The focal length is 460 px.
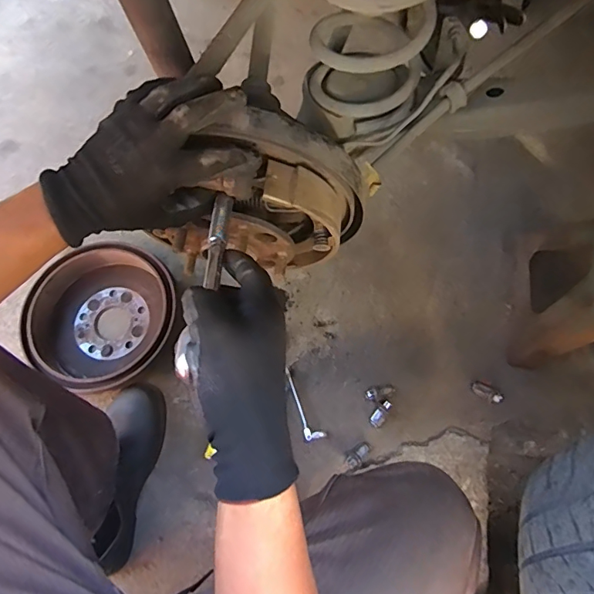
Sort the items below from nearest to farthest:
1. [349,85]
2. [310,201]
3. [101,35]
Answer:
[310,201] < [349,85] < [101,35]

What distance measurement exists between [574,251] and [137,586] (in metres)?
0.840

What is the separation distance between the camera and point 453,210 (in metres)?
0.920

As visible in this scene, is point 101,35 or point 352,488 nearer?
point 352,488

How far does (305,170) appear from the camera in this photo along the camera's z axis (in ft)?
1.429

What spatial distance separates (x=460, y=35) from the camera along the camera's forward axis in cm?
52.8

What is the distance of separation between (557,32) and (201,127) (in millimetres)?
454

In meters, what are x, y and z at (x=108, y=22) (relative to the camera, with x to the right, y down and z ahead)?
(-0.464, -0.675, 1.136)

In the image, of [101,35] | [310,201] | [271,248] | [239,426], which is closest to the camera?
[239,426]

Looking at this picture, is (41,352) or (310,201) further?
(41,352)

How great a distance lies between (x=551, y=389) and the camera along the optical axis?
0.789m

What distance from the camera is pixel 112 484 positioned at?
0.635 m

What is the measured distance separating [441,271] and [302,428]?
0.393 metres

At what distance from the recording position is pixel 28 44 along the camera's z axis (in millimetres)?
1111

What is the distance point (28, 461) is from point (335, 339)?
515mm

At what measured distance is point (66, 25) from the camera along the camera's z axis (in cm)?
113.9

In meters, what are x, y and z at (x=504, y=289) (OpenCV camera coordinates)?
(0.382, -0.014, 0.851)

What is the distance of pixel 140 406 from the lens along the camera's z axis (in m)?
0.751

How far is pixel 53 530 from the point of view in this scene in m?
0.407

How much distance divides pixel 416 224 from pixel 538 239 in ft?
0.752

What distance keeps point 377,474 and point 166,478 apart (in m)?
0.392

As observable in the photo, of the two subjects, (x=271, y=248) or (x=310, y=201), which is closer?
(x=310, y=201)

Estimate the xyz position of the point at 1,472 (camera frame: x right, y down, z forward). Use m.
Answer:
(-0.256, 0.153, 0.401)
